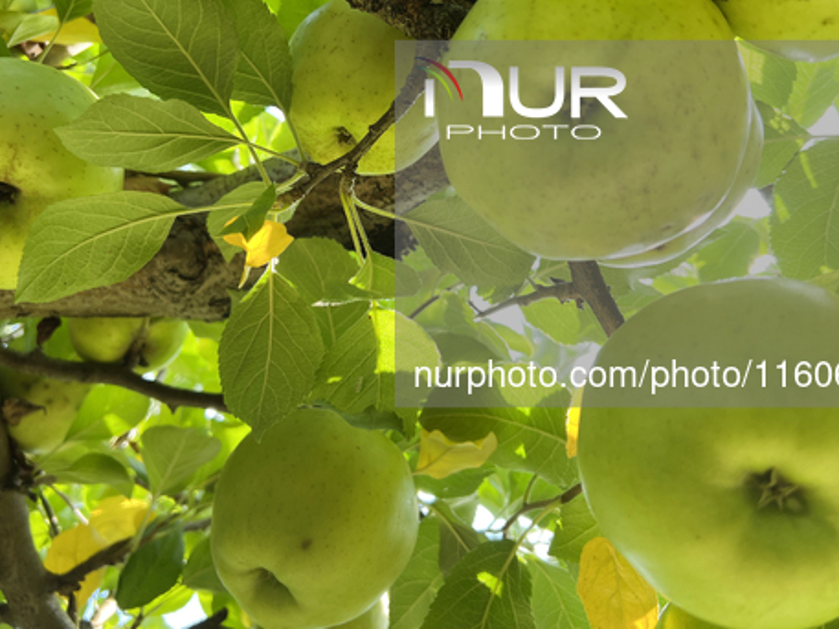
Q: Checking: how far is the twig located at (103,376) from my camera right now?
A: It's about 54.1 cm away.
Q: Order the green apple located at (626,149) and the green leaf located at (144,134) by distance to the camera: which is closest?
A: It's the green apple.
